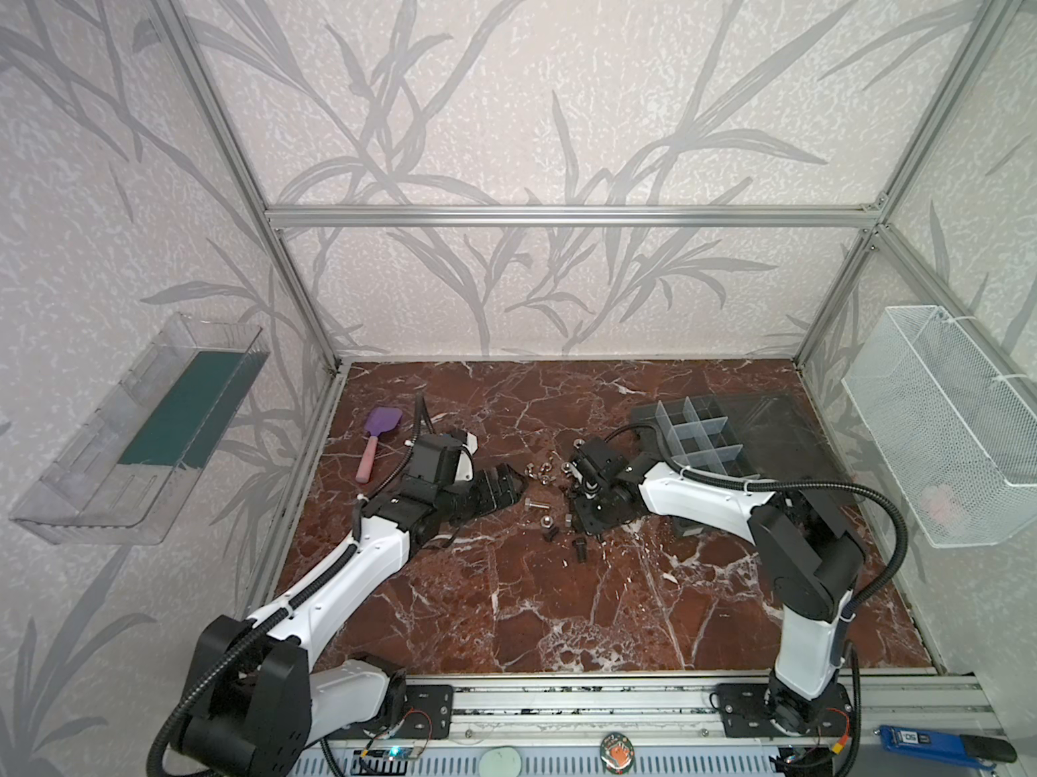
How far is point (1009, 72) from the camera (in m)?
0.725
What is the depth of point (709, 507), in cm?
58.8
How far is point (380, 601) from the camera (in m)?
0.865
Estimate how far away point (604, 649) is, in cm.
81.4
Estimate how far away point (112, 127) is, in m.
0.655
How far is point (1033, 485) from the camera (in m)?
0.598
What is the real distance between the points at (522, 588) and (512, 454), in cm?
29.0
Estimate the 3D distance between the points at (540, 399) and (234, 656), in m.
0.826
